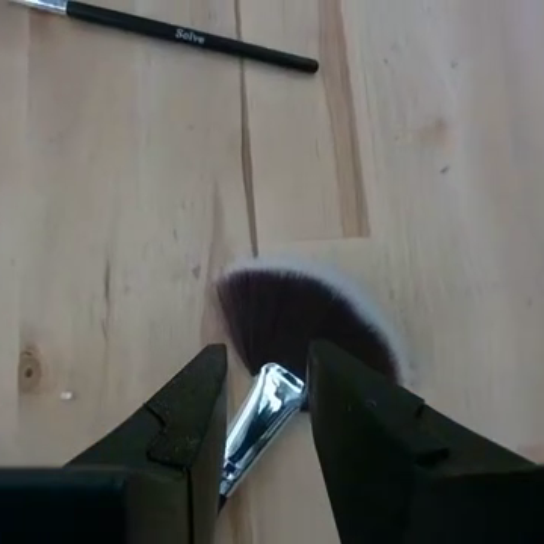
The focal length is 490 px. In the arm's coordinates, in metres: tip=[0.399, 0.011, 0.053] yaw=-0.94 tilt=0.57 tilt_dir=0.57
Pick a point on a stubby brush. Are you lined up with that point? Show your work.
Stubby brush: pixel (290, 302)
Where the gripper would land: (247, 370)
Offset right in the image ≈ 0.016 m
Offset up in the image ≈ 0.024 m
Image right, in the arm's axes = (cos(yaw), sin(yaw)) = (cos(-0.94), sin(-0.94)) = (0.590, -0.808)
Image up, in the arm's axes = (-sin(yaw), cos(yaw)) = (0.808, 0.590)
Move = offset right · image right + offset up · image up = 0.016 · (0.590, -0.808) + 0.024 · (0.808, 0.590) = (0.029, 0.001) m
New position = tip + move = (0.399, 0.011) + (0.029, 0.001) = (0.428, 0.012) m
Distance to move = √(0.029² + 0.001²) = 0.029 m
Lined up (within 0.02 m)? 0.029 ≥ 0.02, so no
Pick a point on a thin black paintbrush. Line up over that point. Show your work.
Thin black paintbrush: pixel (304, 65)
Where the gripper would land: (247, 370)
Offset right in the image ≈ 0.025 m
Offset up in the image ≈ 0.121 m
Image right, in the arm's axes = (cos(yaw), sin(yaw)) = (cos(-0.94), sin(-0.94)) = (0.590, -0.808)
Image up, in the arm's axes = (-sin(yaw), cos(yaw)) = (0.808, 0.590)
Move = offset right · image right + offset up · image up = 0.025 · (0.590, -0.808) + 0.121 · (0.808, 0.590) = (0.113, 0.051) m
New position = tip + move = (0.399, 0.011) + (0.113, 0.051) = (0.512, 0.062) m
Distance to move = √(0.113² + 0.051²) = 0.124 m
Lined up before moving (within 0.02 m)? 0.124 ≥ 0.02, so no
